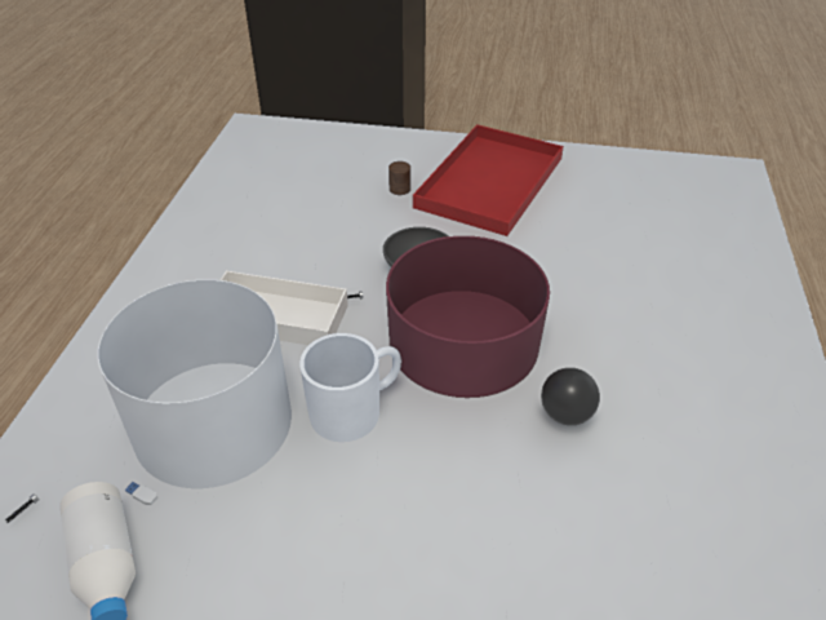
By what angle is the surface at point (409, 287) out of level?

approximately 89°

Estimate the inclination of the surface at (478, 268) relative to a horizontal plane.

approximately 89°

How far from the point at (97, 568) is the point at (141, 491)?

approximately 12 centimetres

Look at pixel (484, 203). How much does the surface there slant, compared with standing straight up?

approximately 90°

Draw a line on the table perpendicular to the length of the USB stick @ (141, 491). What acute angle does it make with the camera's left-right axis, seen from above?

approximately 61°

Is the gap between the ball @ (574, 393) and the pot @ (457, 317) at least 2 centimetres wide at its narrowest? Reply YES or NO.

YES

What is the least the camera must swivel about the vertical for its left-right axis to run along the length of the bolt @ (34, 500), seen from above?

approximately 56°

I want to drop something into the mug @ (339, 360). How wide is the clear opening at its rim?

approximately 8 centimetres

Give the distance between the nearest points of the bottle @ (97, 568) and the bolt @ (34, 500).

approximately 5 centimetres

